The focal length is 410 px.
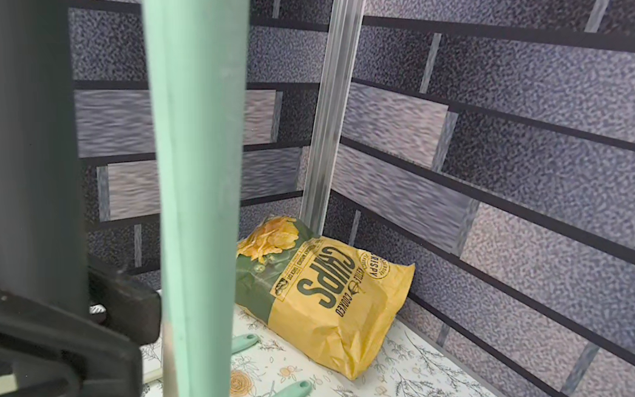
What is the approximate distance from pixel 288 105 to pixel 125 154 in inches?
11.06

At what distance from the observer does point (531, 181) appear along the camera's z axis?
537 millimetres

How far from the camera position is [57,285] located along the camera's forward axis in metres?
0.080

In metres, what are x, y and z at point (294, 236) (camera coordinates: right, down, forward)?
(-0.037, 0.052, 0.593)

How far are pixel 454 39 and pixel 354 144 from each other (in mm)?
209

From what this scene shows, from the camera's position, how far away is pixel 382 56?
26.41 inches

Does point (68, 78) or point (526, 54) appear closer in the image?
point (68, 78)

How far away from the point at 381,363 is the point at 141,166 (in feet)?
1.359

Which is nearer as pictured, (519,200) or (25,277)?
(25,277)

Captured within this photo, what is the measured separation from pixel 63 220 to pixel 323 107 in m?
0.668

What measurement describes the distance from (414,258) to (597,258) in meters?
0.221

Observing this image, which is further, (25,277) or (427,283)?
(427,283)

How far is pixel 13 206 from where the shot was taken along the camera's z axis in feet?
0.233

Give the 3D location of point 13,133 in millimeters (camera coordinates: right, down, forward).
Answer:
(-56, -11, 67)

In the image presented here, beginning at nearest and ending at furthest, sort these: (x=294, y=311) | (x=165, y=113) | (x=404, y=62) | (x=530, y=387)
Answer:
(x=165, y=113)
(x=294, y=311)
(x=530, y=387)
(x=404, y=62)

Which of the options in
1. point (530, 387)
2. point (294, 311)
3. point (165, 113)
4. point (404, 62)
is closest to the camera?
point (165, 113)

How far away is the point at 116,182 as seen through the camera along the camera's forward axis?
0.534 m

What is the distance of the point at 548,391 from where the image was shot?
53.8 centimetres

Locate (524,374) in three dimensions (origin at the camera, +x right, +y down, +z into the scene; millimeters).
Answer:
(251, 209, 556)

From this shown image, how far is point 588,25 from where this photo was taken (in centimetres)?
48.8

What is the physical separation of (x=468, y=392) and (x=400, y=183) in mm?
286

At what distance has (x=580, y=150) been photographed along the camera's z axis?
500mm

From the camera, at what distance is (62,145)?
0.073 meters
